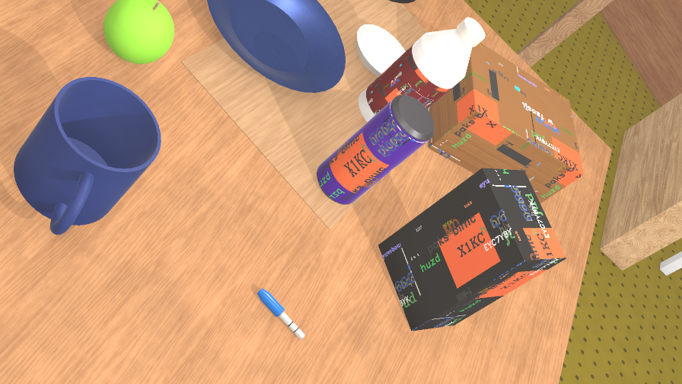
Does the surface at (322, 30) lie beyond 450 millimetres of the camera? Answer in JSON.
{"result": true}
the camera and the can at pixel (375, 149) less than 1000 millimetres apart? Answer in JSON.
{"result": true}
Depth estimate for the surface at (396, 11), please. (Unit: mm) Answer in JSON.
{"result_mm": 1196}
